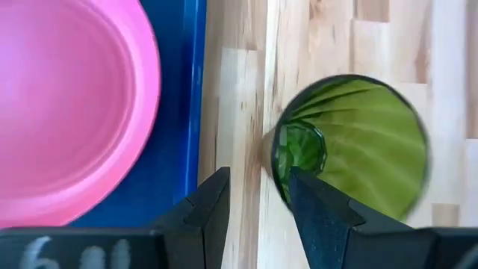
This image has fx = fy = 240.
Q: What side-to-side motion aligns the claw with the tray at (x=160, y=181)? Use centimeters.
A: 8.6 centimeters to the left
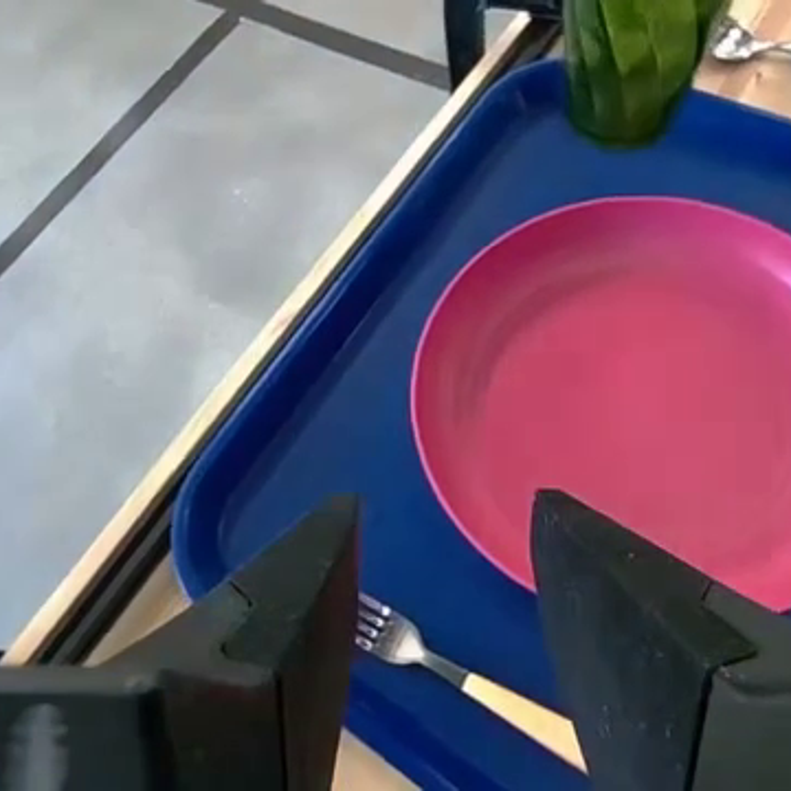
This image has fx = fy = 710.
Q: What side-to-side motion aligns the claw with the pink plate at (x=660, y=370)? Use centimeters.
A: 14.5 centimeters to the right
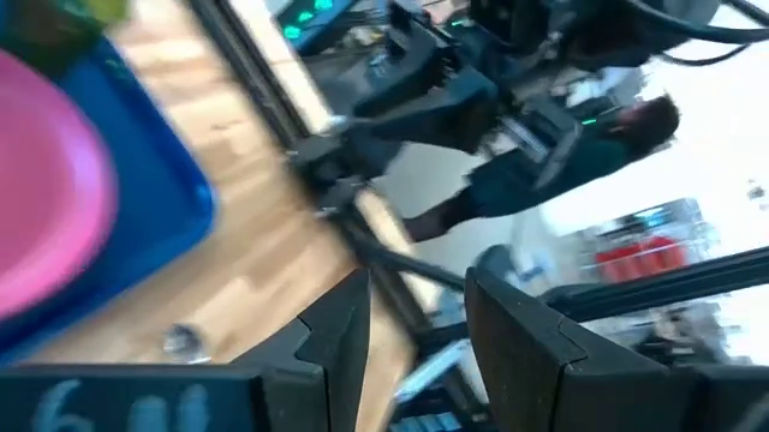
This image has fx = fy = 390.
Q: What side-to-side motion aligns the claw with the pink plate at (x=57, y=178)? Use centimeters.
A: 31.5 centimeters to the left
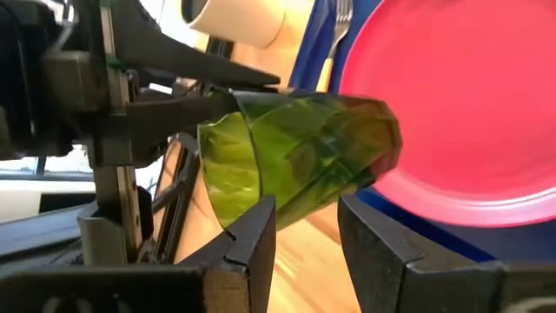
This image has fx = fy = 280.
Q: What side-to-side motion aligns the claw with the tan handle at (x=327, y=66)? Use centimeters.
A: 4.7 centimeters to the right
